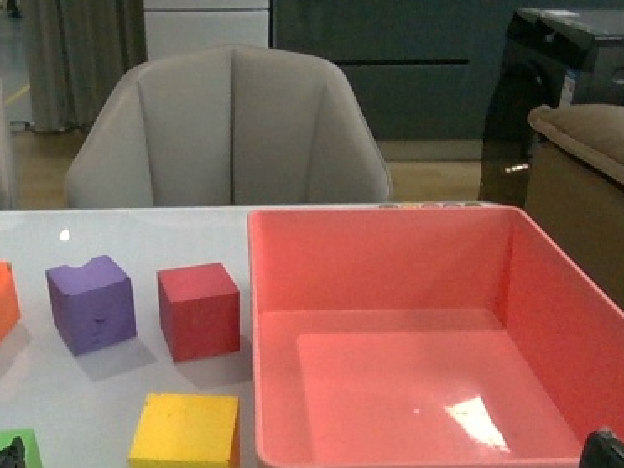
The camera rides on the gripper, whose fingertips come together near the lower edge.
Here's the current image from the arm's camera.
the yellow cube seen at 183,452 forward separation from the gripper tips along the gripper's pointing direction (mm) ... 219
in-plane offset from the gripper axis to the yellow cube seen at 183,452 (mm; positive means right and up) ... -30, -200
